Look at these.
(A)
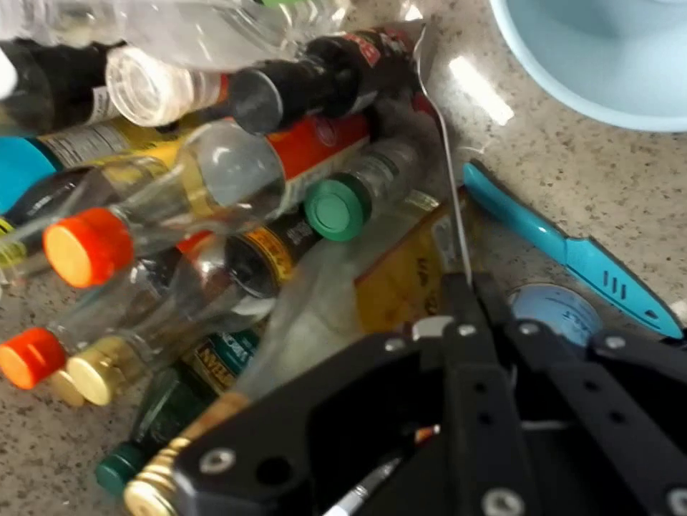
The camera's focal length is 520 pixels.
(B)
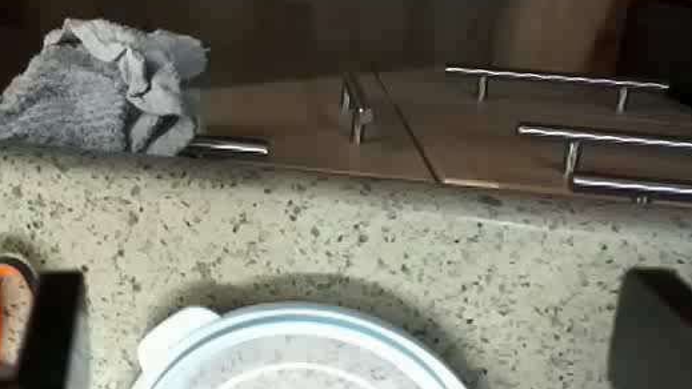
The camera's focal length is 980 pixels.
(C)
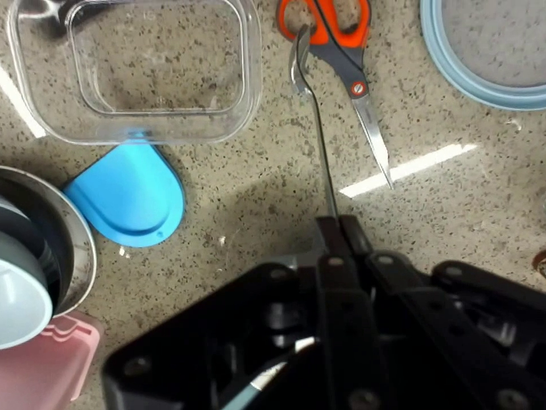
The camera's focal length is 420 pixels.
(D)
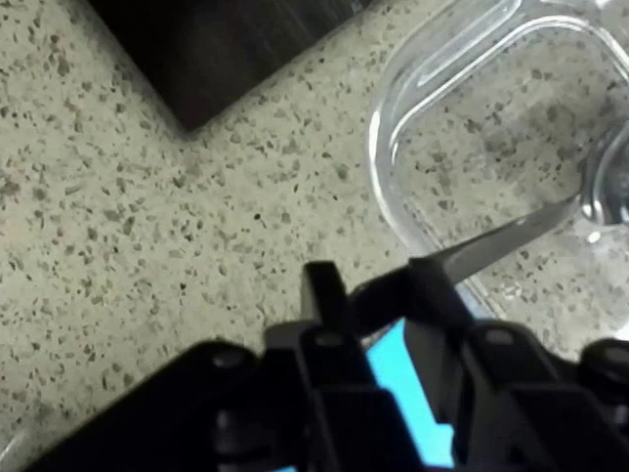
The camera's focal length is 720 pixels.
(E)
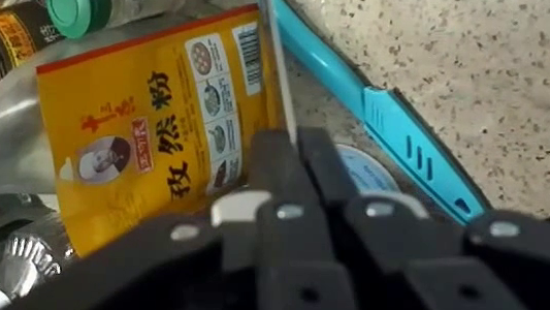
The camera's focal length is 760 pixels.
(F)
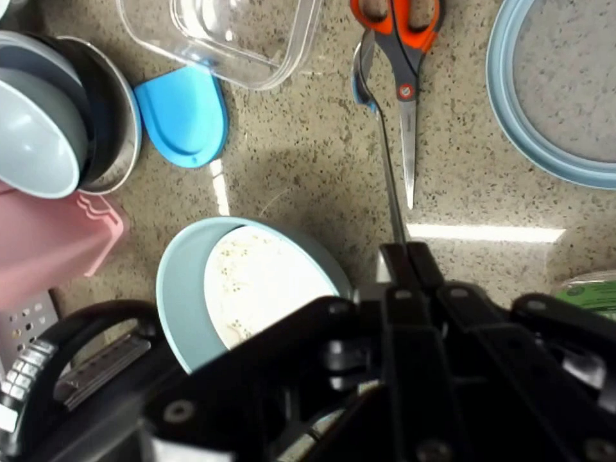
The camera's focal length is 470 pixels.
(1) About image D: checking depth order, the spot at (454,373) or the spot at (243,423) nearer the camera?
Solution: The spot at (243,423).
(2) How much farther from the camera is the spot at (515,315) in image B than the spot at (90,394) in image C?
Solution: 398 mm.
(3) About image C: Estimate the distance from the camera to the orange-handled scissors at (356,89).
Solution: Approx. 366 mm.
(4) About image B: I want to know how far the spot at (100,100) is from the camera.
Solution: Approx. 517 mm.
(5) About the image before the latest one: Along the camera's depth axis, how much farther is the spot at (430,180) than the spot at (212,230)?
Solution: Approx. 307 mm.
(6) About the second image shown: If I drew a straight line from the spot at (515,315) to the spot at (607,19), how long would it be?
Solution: Approx. 899 mm.
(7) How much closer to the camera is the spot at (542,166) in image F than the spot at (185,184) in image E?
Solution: 73 mm.
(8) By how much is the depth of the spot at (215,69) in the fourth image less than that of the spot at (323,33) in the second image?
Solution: 998 mm.
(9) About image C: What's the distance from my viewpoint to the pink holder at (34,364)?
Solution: Approx. 432 mm.
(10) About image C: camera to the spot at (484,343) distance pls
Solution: Approx. 86 mm.
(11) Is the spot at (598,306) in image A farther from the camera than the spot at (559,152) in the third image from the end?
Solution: Yep.
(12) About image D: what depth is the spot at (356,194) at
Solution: Approx. 281 mm.
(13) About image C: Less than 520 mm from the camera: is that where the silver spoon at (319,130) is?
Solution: Yep.
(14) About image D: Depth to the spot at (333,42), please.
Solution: Approx. 279 mm.
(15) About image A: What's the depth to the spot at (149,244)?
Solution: Approx. 270 mm.
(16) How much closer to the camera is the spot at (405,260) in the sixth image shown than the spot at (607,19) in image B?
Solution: 1142 mm.
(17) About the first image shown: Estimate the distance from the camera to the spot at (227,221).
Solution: Approx. 321 mm.
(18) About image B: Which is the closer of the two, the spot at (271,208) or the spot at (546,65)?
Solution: The spot at (271,208).
